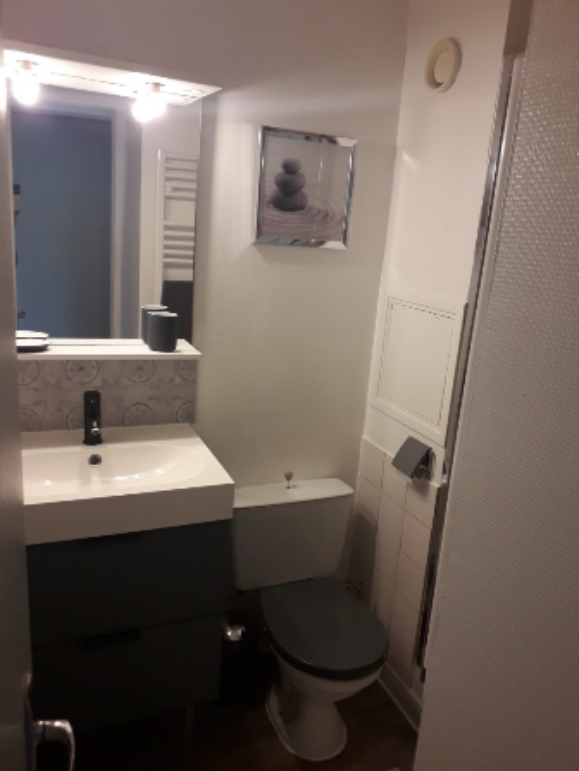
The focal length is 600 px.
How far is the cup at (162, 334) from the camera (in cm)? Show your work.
Edges: (162, 311), (162, 352)
Actual span: about 12.3 cm
Span in pixels = 352 - 311 = 41 px
Depth = focal length * actual span / span in pixels = 600 * 12.3 / 41 = 180.0 cm
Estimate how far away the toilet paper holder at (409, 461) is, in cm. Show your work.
Edges: (394, 456), (431, 477)
Actual span: about 13.9 cm
Span in pixels = sqrt((431 - 394)^2 + (477 - 456)^2) = 43 px
Depth = focal length * actual span / span in pixels = 600 * 13.9 / 43 = 194.0 cm
